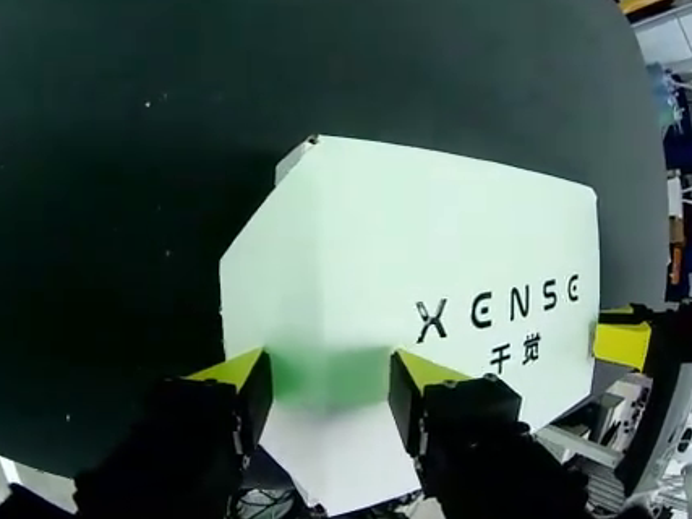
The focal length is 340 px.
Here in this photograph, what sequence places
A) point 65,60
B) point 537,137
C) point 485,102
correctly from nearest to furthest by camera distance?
point 65,60
point 485,102
point 537,137

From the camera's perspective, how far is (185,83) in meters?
0.120

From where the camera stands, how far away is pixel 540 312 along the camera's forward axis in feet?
0.458

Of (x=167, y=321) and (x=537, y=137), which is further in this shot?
(x=537, y=137)

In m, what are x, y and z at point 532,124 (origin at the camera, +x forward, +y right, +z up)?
(0.207, 0.136, 0.094)

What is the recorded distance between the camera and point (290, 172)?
0.104 m

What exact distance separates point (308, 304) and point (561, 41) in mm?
346

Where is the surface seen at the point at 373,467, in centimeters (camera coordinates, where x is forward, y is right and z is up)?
(10.9, 1.1, -7.7)

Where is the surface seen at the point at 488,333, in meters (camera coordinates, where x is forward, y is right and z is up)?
(0.126, 0.057, -0.030)

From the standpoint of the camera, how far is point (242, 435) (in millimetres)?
73

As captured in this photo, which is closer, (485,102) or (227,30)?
(227,30)

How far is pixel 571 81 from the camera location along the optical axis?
23.8 centimetres

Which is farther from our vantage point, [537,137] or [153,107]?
[537,137]

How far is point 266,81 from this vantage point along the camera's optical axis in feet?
0.439

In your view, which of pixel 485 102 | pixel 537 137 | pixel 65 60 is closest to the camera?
pixel 65 60

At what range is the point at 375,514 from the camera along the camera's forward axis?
32.32 inches

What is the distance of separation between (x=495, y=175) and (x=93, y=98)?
0.173 m

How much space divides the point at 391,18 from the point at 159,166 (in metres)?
0.147

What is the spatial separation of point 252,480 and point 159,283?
108mm

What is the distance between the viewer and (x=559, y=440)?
3.682 feet

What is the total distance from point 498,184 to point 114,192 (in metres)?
0.156

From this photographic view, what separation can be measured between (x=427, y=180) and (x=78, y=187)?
136 millimetres

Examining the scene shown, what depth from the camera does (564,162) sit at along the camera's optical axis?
0.225m
